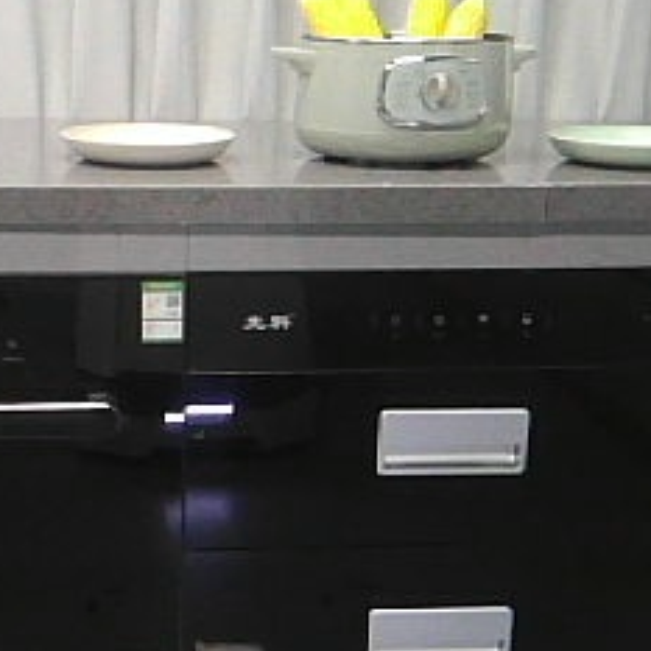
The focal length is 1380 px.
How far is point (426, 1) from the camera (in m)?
1.638
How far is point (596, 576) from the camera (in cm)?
156.7
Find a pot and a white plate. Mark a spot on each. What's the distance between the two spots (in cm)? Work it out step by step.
Pot: pixel (381, 99), depth ≈ 147.8 cm
White plate: pixel (132, 141), depth ≈ 161.8 cm
Offset in the image plane ≈ 26.9 cm
Depth offset = 161.8 - 147.8 = 14.0 cm
Straight-line distance = sqrt(offset in the image plane^2 + depth offset^2) = sqrt(26.9^2 + 14.0^2) = 30.3 cm
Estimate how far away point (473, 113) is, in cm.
148.4
